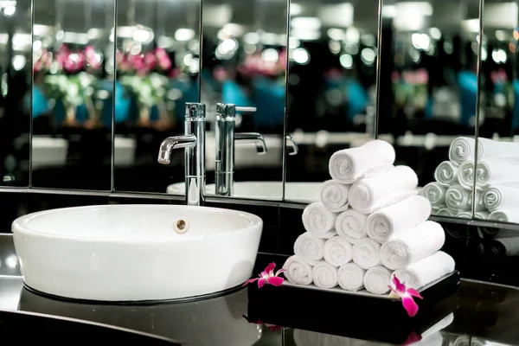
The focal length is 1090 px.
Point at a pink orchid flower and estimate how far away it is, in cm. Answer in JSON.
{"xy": [268, 277], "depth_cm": 175.0}
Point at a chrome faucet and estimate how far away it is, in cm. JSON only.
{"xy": [190, 152], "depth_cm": 206.0}
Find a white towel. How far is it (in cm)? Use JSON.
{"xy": [361, 161], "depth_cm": 173.2}
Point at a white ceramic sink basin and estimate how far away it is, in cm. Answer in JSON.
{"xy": [137, 252], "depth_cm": 171.6}
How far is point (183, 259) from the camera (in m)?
1.745
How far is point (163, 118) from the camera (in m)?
2.395
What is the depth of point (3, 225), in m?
2.422
